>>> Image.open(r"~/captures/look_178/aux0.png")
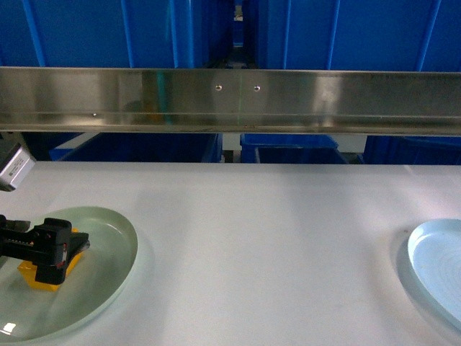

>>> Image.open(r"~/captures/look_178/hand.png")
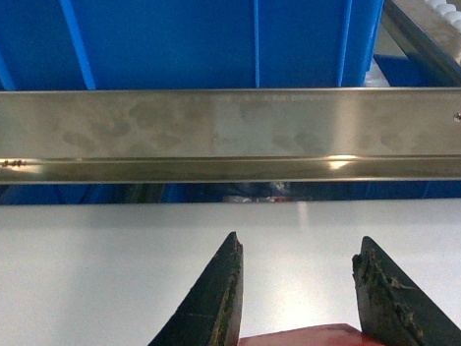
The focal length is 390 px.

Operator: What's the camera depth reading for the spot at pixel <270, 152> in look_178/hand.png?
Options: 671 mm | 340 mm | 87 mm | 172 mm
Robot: 340 mm
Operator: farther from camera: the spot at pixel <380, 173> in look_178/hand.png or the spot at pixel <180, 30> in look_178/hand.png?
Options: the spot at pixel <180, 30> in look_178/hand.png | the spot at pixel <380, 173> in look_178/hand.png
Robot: the spot at pixel <380, 173> in look_178/hand.png
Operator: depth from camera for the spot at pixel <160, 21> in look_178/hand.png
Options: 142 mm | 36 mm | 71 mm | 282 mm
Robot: 282 mm
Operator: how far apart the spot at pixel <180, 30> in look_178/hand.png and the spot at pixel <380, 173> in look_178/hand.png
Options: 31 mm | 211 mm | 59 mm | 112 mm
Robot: 211 mm
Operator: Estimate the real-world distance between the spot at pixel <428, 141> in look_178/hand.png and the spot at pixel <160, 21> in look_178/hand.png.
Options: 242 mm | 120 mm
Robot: 242 mm
